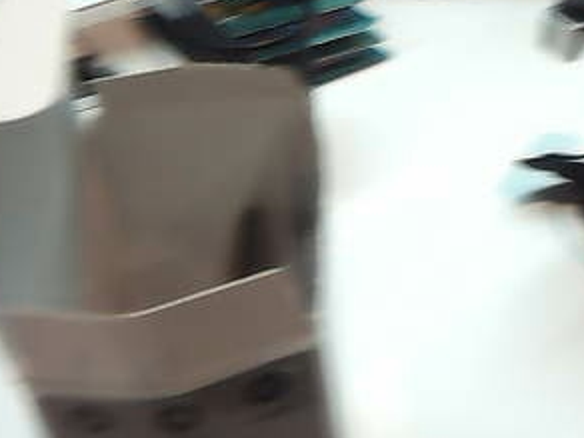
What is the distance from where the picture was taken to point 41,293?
238 mm

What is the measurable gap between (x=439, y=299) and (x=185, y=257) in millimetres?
164

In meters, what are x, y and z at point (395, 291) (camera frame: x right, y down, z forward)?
(0.055, 0.038, 0.486)

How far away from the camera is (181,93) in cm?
32.1

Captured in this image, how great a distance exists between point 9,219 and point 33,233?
1.2 centimetres

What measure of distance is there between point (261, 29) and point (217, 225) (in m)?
0.311

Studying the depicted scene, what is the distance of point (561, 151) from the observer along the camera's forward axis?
1.870 ft

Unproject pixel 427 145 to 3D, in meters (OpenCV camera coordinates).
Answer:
(0.088, -0.048, 0.588)

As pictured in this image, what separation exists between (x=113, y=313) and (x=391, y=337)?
16.4cm

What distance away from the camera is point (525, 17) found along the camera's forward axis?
718 mm

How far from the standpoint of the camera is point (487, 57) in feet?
2.205

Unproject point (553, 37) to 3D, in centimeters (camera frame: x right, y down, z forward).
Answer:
(13.9, -9.7, 47.0)

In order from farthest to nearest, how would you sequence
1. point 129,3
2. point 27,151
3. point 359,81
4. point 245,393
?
1. point 129,3
2. point 359,81
3. point 245,393
4. point 27,151

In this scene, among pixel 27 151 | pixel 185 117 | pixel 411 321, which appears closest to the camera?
pixel 27 151

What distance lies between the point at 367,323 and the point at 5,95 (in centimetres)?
30.4

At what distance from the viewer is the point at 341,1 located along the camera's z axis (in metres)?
0.672

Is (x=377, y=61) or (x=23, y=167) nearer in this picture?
(x=23, y=167)

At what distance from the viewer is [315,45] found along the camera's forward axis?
0.659 m

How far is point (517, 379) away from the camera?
43.4 centimetres

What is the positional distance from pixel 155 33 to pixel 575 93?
33.9 centimetres

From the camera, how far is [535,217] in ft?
1.716

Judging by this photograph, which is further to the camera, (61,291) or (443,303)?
(443,303)
